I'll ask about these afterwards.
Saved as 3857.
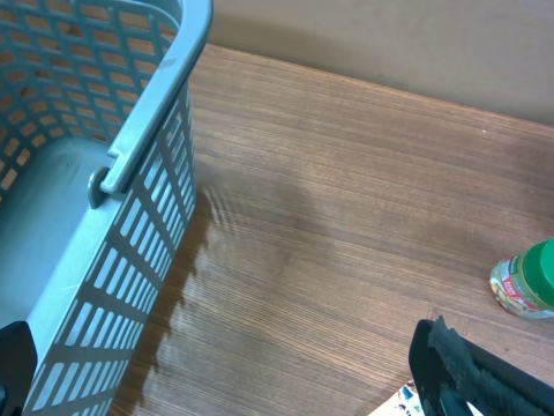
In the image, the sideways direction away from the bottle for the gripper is left.
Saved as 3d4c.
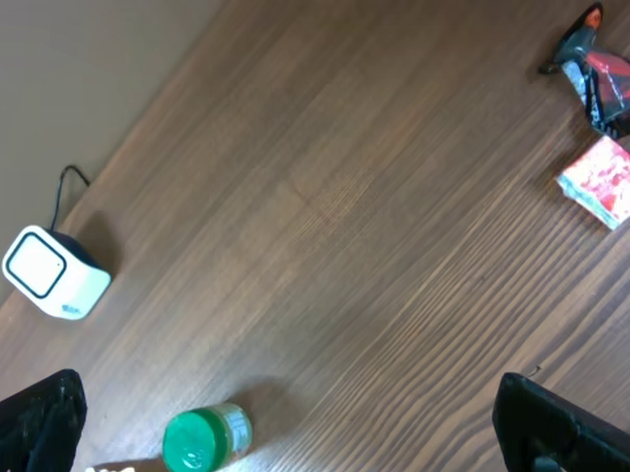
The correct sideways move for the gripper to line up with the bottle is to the left.
